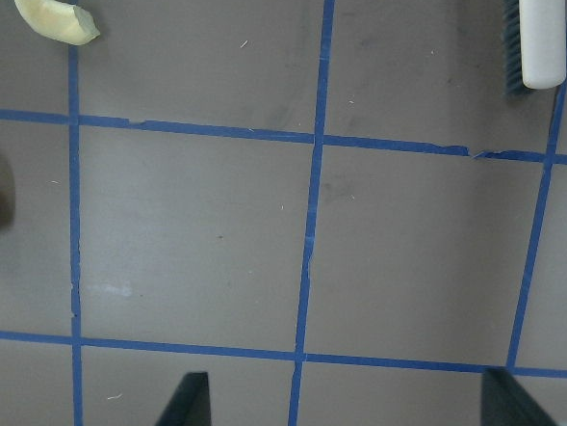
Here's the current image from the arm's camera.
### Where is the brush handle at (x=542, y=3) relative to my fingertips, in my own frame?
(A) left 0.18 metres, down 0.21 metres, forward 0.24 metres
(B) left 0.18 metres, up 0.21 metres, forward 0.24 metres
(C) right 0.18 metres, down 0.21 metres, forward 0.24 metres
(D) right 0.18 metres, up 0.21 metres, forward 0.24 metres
(D)

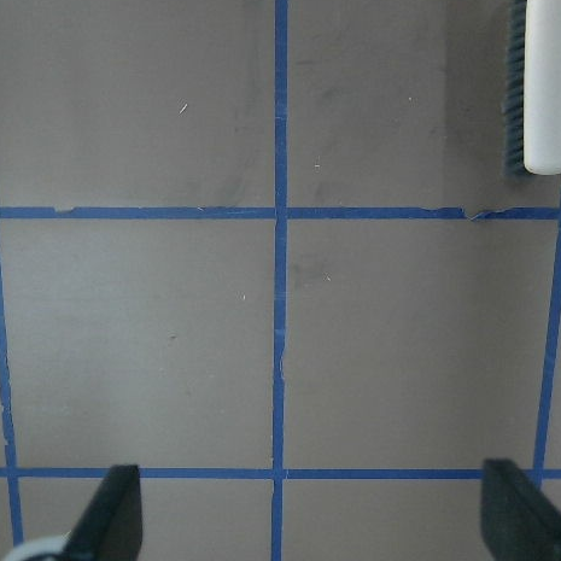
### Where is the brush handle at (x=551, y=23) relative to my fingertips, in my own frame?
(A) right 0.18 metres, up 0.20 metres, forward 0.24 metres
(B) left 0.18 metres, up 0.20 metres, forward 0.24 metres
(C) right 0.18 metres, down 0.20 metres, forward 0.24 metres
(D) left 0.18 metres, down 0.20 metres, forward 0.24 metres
(A)

